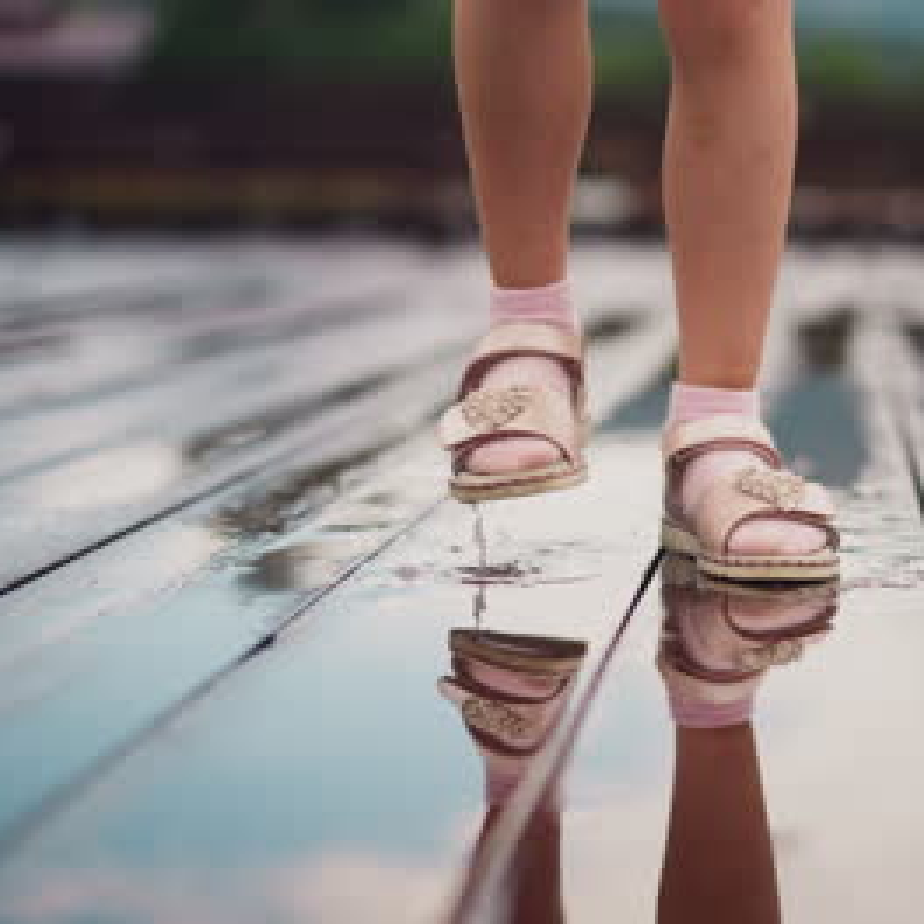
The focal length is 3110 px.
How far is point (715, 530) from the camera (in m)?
1.569
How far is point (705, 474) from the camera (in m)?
1.620
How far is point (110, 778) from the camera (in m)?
1.225
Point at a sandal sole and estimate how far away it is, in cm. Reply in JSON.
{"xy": [750, 565], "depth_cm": 156.3}
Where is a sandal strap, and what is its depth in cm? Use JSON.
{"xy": [512, 421], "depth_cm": 167.4}
